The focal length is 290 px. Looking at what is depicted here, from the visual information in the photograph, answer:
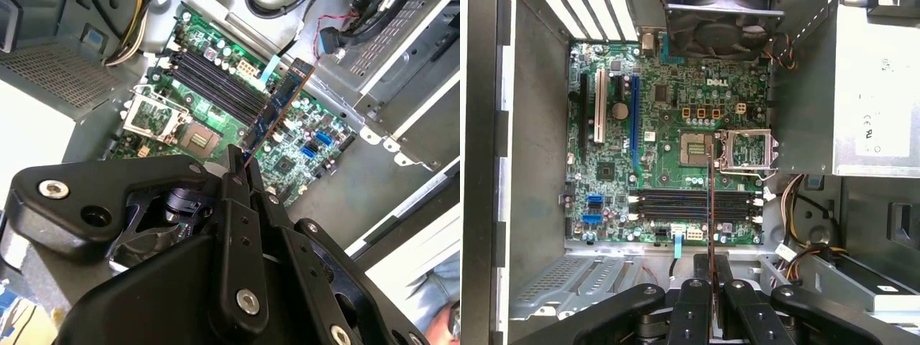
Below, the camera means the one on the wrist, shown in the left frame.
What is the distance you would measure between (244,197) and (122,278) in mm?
65

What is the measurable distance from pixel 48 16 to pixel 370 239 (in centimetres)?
36.2

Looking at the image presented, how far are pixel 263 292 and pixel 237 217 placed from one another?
0.029 metres

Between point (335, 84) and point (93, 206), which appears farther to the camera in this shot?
point (335, 84)

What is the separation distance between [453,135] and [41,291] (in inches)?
10.86

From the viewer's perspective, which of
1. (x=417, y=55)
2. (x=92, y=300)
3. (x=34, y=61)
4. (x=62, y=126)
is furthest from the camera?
(x=417, y=55)

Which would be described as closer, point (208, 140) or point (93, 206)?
point (93, 206)

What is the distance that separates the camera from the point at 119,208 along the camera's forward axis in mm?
74

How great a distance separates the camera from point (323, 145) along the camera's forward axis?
0.353 m

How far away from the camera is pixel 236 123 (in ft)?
1.129

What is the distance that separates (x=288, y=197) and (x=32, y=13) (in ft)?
1.122

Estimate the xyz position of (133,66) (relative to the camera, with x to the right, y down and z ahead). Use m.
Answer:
(-0.110, -0.121, 0.323)

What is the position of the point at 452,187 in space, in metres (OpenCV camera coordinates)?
(0.159, 0.011, 0.200)

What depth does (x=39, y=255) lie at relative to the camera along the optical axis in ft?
0.207

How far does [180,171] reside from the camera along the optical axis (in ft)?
0.346

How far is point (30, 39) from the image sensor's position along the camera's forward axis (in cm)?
25.4

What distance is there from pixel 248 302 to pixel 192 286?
14 millimetres

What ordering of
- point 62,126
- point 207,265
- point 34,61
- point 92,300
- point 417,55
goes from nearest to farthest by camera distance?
point 92,300
point 207,265
point 62,126
point 34,61
point 417,55

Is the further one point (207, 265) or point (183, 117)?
point (183, 117)

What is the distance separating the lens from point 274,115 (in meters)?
0.151

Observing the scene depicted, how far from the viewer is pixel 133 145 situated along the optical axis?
1.198ft

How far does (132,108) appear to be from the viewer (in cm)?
31.4

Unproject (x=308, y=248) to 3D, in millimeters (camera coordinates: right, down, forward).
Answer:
(26, 25, 93)
